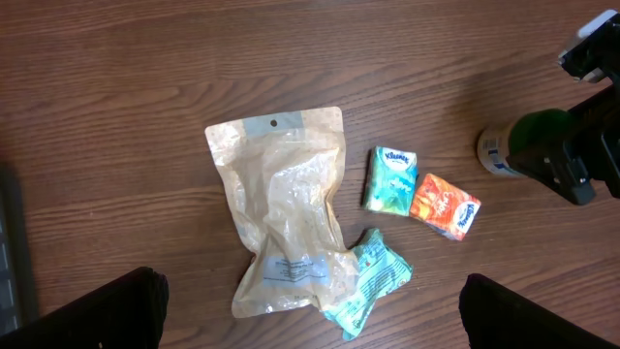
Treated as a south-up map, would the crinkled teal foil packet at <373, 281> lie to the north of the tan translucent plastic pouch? yes
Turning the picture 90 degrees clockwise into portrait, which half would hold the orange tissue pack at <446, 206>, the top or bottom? bottom
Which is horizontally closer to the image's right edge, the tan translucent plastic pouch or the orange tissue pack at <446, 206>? the orange tissue pack
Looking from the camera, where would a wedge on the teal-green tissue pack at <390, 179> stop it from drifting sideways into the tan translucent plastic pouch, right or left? left
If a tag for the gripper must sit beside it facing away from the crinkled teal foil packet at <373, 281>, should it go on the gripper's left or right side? left
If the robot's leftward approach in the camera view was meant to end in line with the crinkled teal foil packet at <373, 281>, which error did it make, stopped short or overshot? overshot
